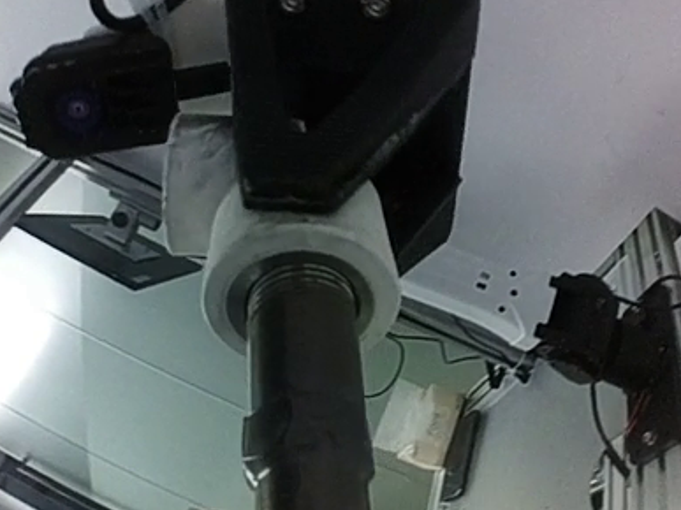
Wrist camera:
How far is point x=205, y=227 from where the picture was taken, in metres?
0.125m

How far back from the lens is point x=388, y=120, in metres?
0.118m

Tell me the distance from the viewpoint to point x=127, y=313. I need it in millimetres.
1755mm

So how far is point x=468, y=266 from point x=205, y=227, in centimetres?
45.5cm

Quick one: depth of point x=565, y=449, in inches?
25.8in

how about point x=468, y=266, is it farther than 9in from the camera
yes

